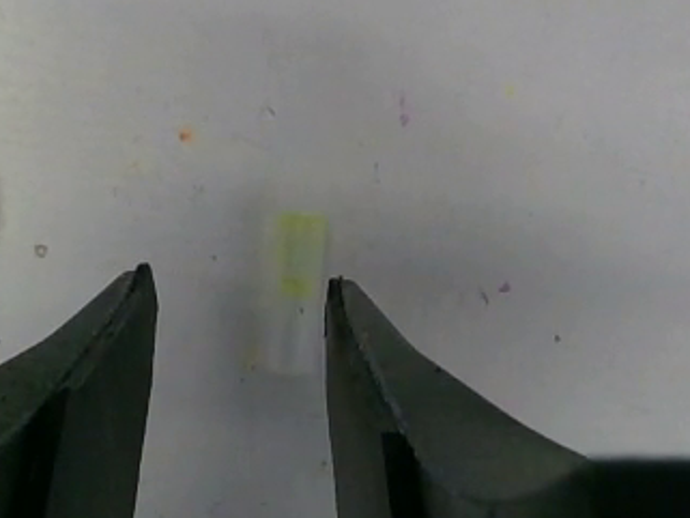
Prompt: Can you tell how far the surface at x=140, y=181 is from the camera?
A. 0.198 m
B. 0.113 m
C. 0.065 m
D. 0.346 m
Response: A

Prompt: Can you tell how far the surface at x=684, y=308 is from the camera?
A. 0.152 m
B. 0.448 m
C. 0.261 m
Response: C

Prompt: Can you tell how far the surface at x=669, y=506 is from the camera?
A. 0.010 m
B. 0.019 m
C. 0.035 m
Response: C

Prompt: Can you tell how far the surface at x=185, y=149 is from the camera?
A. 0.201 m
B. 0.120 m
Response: A

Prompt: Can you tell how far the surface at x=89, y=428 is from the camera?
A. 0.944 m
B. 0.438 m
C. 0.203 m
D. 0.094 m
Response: D

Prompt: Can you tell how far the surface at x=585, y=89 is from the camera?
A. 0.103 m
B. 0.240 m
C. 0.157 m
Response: B

